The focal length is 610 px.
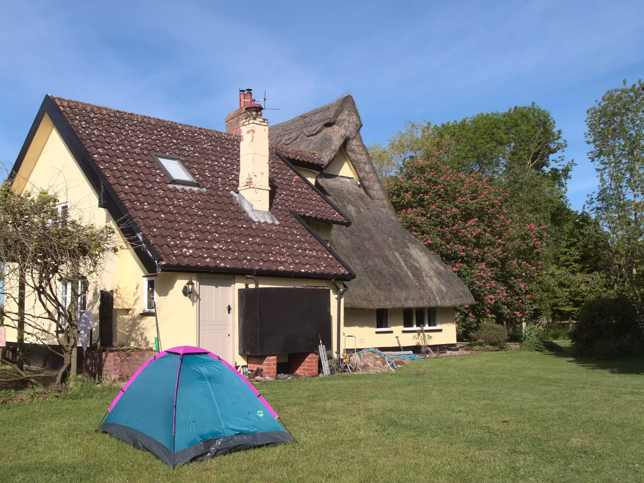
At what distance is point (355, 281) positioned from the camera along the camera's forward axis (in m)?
18.3

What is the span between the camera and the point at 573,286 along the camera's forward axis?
32.2 m

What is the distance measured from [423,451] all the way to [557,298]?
97.8 feet

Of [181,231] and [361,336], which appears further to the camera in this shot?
[361,336]

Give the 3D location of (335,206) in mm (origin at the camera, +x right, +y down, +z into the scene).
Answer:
(375, -986, 17110)

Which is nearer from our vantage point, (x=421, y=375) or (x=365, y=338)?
(x=421, y=375)

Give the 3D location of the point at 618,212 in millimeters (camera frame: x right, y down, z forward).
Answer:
(16271, -1579, 33230)

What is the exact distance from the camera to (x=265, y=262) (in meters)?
13.7

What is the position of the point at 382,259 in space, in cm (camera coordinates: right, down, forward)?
(205, 60, 2049)

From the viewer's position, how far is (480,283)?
2504 centimetres

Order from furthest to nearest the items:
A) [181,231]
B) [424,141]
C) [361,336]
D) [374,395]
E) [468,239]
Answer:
[424,141], [468,239], [361,336], [181,231], [374,395]

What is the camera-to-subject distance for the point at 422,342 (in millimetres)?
21393

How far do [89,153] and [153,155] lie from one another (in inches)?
69.0

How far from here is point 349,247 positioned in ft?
64.4

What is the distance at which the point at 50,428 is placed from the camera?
826 cm

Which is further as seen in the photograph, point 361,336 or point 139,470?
point 361,336

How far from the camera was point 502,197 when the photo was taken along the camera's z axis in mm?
27740

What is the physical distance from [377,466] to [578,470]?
6.94 ft

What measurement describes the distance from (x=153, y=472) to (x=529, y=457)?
4.15 m

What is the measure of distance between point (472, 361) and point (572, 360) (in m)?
3.13

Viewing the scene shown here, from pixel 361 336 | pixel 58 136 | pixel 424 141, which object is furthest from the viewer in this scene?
pixel 424 141

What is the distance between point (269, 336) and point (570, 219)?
37.5 m

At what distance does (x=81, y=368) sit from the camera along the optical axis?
1350 cm
